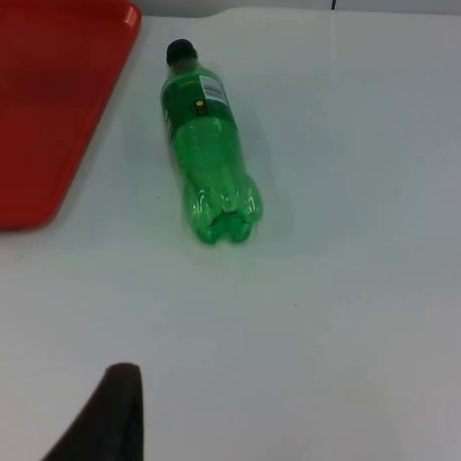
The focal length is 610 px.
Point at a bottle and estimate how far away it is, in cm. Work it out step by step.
Position in the image: (221, 197)
Edge pixels: (173, 152), (238, 131)
Apparent size = √((238 − 173)² + (152 − 131)²) = 68 px
Actual size ≈ 5.7 cm
Depth = focal length × actual size ÷ apparent size = 610 × 5.7 ÷ 68 = 51.1 cm
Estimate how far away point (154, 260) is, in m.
0.49
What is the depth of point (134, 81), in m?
0.64
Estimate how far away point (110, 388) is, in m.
0.10
